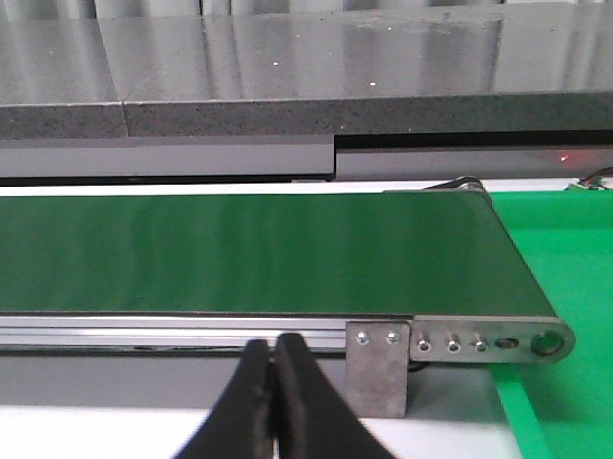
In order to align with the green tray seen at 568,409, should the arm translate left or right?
right
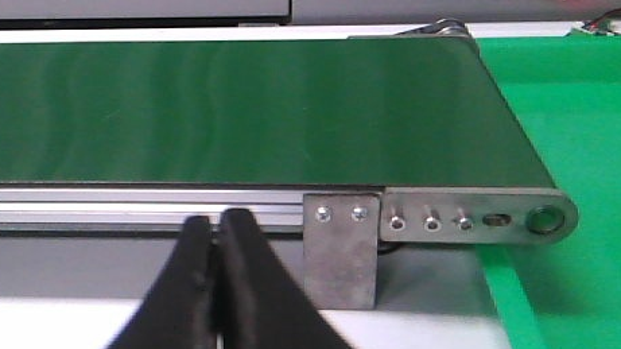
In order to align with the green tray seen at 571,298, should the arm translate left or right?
right
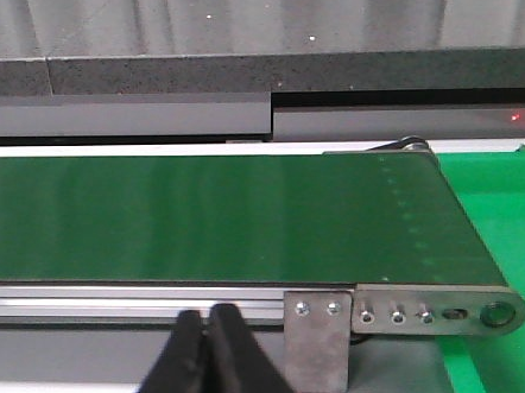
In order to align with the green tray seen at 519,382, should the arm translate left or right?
right
